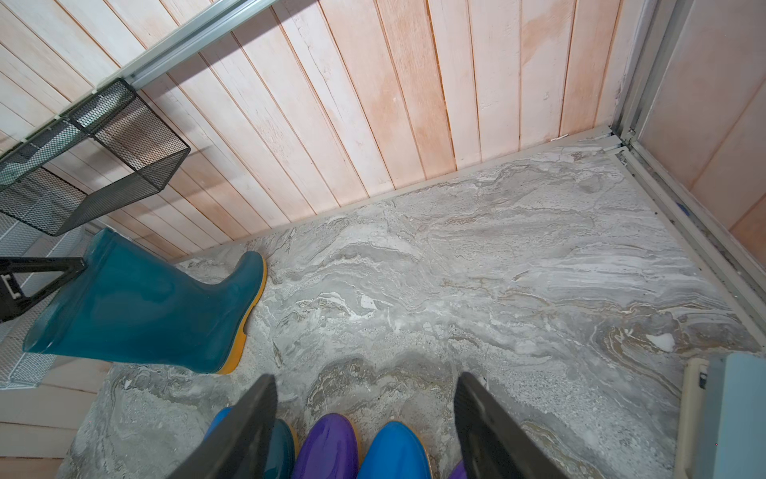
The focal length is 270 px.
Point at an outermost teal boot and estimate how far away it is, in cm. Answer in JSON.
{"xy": [134, 311], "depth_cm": 36.5}
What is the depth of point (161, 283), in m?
0.405
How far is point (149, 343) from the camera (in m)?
0.381
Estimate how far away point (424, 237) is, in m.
0.485
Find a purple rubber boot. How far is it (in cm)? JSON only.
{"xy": [328, 456], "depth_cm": 31.6}
